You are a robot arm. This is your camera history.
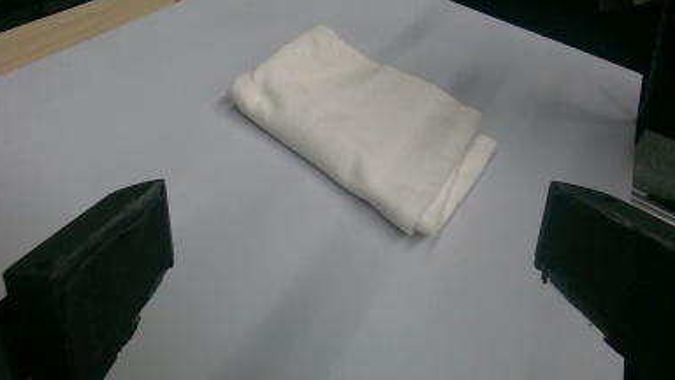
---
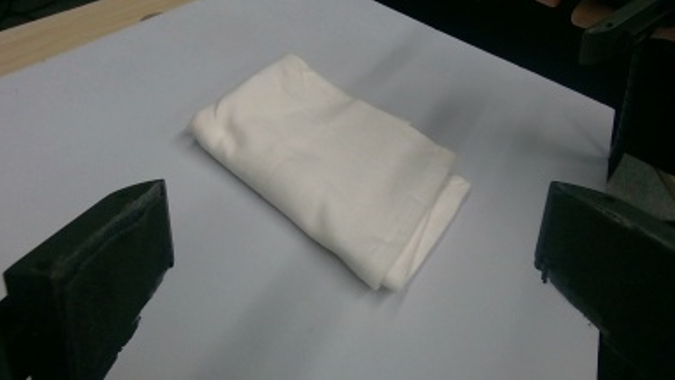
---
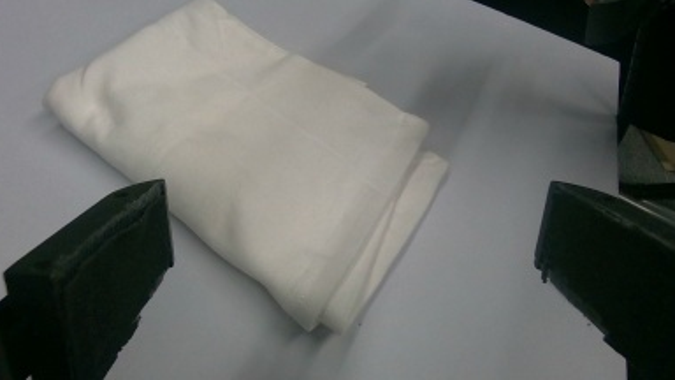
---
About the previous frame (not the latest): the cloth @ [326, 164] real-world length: 186 mm
